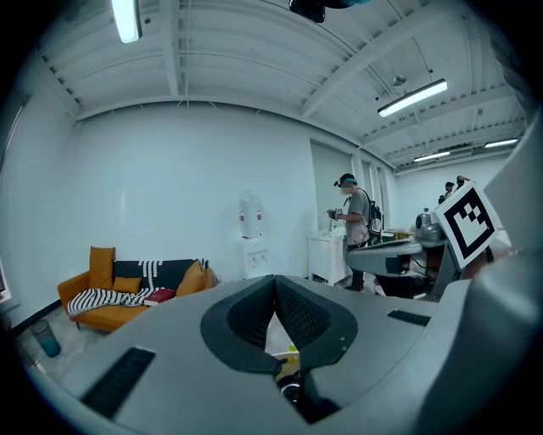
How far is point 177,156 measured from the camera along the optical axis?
1289 mm

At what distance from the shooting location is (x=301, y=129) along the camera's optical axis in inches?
82.04

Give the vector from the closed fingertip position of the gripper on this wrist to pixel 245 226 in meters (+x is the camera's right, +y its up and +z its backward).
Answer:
(-0.296, -0.078, -1.272)

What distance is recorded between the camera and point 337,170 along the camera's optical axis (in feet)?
8.282

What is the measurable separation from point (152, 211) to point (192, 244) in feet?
2.006

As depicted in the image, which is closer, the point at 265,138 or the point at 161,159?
the point at 161,159

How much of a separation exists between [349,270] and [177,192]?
2543mm

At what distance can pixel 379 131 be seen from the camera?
2.099m

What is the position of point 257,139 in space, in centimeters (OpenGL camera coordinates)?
(-21.1, 110.4, -172.5)

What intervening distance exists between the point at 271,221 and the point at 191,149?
1.406 m

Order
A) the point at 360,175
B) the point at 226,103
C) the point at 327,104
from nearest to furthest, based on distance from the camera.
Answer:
the point at 226,103, the point at 327,104, the point at 360,175

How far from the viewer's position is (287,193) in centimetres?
186.4

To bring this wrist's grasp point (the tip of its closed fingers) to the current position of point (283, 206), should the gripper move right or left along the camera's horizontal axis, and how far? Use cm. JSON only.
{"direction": "right", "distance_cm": 16.5}

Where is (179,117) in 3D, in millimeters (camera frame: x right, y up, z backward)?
(-1272, 1336, -1277)

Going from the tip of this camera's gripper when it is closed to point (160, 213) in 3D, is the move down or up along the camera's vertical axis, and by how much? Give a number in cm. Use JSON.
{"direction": "up", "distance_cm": 6.2}

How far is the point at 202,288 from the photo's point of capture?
2.815ft

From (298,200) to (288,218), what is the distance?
33.8cm

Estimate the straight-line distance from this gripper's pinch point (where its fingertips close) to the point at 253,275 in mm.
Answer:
1333

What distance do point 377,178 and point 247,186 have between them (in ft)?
12.730

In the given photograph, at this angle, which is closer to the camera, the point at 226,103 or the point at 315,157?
the point at 226,103

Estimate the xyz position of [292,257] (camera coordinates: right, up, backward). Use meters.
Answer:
(0.306, -0.648, -1.837)

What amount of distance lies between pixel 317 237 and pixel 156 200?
211.5 cm

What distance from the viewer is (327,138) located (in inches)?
92.13

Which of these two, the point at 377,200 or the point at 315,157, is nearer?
the point at 315,157

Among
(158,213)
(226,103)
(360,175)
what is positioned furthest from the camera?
(360,175)

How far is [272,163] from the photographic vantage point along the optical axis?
179.8 cm

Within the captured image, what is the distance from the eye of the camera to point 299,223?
6.288 ft
